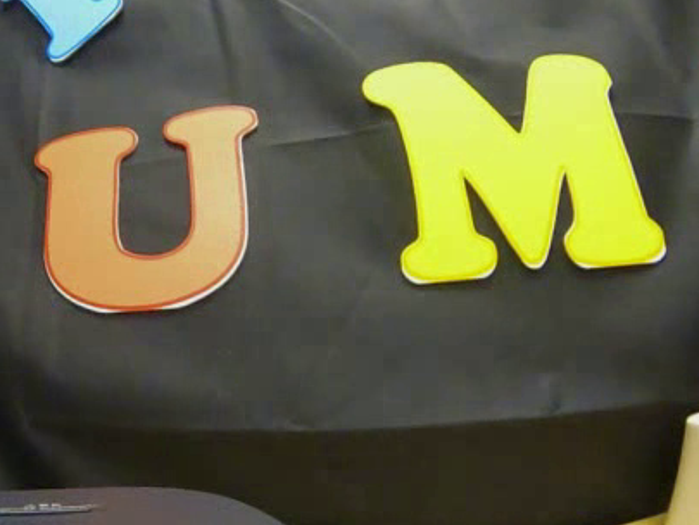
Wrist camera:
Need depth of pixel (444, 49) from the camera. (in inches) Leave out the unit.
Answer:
25.6
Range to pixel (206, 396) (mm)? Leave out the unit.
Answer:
566
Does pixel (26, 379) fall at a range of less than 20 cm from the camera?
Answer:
Nope
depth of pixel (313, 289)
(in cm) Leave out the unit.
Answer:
60.6
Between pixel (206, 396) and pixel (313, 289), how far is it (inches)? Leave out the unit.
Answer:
7.0
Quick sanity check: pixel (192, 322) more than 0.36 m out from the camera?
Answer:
Yep
